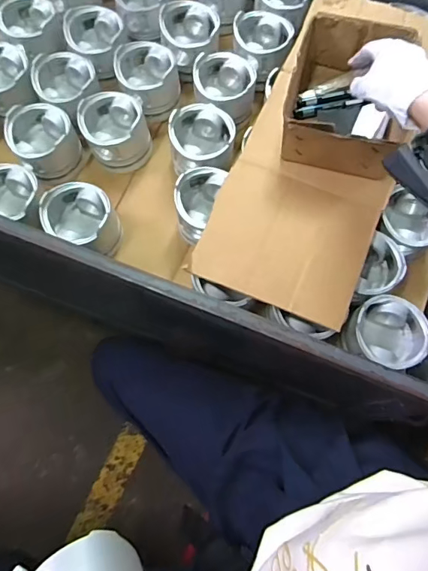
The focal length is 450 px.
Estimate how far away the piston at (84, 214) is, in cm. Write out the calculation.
Endpoints: (39, 219), (120, 219)
Physical size: about 12.6 cm
Size in the image = 120 - 39 = 81 px
Distance = focal length * physical size / size in the image = 450 * 12.6 / 81 = 70.0 cm
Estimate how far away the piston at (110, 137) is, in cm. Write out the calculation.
Endpoints: (114, 91), (114, 171)
Physical size: about 13.6 cm
Size in the image = 171 - 91 = 80 px
Distance = focal length * physical size / size in the image = 450 * 13.6 / 80 = 76.5 cm
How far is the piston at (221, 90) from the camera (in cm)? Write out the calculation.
Endpoints: (236, 54), (236, 125)
Physical size: about 12.4 cm
Size in the image = 125 - 54 = 71 px
Distance = focal length * physical size / size in the image = 450 * 12.4 / 71 = 78.6 cm
